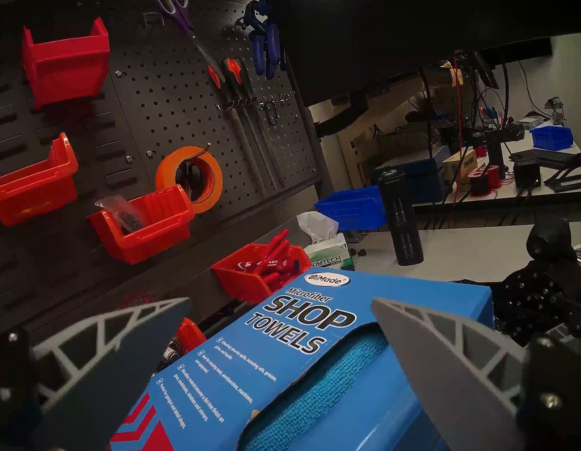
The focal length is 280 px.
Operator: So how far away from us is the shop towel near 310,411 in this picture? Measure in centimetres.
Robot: 14.5 centimetres from the camera.
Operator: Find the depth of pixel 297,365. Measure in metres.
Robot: I'd estimate 0.171 metres.
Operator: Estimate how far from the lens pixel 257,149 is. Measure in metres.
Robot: The camera is 0.638 metres from pixel 257,149.
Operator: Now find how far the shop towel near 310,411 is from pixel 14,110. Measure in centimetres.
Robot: Just about 53.0 centimetres.
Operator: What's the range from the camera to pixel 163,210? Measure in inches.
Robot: About 15.6 inches from the camera.
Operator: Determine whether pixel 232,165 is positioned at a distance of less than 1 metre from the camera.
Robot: yes
